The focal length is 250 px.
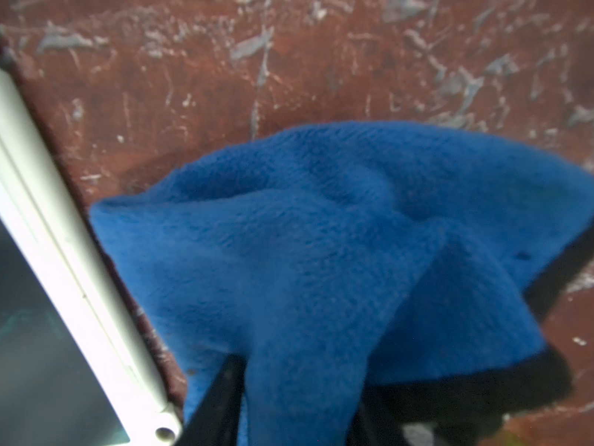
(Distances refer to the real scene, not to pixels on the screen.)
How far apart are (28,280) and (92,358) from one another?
0.113 feet

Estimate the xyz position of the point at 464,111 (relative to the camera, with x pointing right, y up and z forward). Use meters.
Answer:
(0.050, 0.031, 0.076)

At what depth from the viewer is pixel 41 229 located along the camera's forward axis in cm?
7.6

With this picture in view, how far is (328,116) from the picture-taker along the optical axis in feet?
0.244

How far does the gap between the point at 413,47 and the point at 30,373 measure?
6.76 inches

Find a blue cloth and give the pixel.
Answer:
(342,216)

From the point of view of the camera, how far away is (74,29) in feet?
0.213

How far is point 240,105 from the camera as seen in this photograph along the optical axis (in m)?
0.072

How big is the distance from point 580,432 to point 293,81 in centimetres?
18.4

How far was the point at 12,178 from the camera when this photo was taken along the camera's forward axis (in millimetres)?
71

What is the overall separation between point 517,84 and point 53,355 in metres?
0.179

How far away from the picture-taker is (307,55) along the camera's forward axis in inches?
2.74

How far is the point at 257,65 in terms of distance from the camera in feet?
0.229

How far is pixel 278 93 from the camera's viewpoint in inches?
2.84

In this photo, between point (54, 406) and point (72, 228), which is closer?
point (72, 228)

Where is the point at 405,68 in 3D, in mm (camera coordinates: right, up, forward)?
(31, 41, 72)
